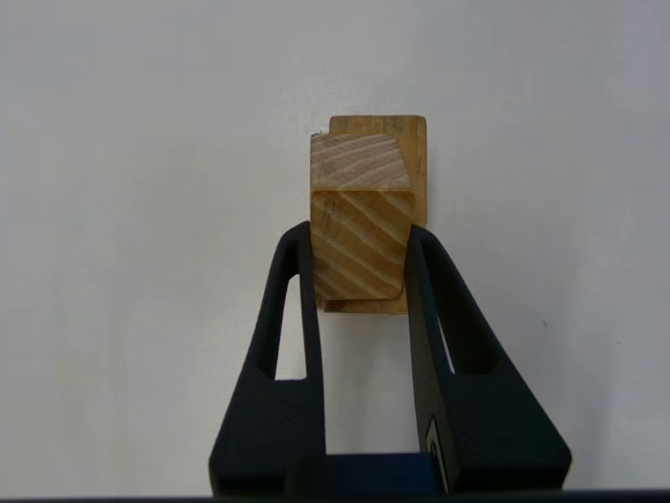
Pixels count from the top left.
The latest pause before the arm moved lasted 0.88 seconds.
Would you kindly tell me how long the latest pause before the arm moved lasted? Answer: 0.88 seconds
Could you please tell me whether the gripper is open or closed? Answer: The gripper is closed around a wooden block.
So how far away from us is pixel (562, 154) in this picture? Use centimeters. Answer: 16.9 centimetres
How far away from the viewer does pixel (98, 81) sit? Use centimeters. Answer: 18.5 centimetres
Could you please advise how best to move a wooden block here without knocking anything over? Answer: Lift it slowly, straight up
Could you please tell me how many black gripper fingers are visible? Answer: Two fingers
